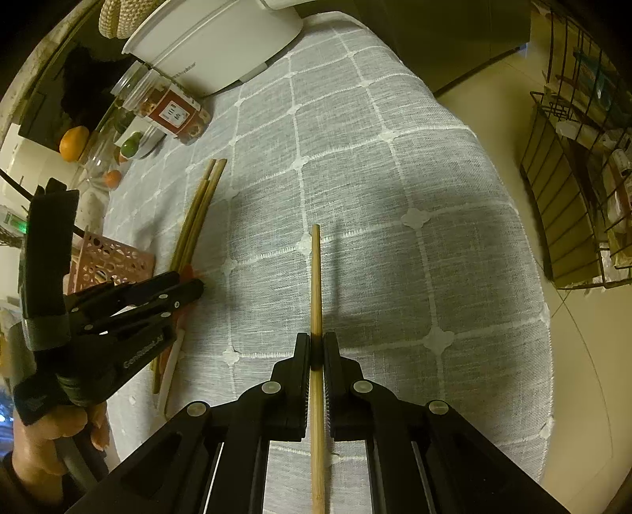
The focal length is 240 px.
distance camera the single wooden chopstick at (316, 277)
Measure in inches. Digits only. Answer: 5.4
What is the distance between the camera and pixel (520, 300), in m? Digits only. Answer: 0.099
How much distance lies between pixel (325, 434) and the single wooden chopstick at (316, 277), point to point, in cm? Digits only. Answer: 9.6
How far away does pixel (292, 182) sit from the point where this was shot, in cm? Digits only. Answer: 17.5
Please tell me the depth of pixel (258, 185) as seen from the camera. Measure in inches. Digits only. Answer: 7.5
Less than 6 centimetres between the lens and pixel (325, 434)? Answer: no
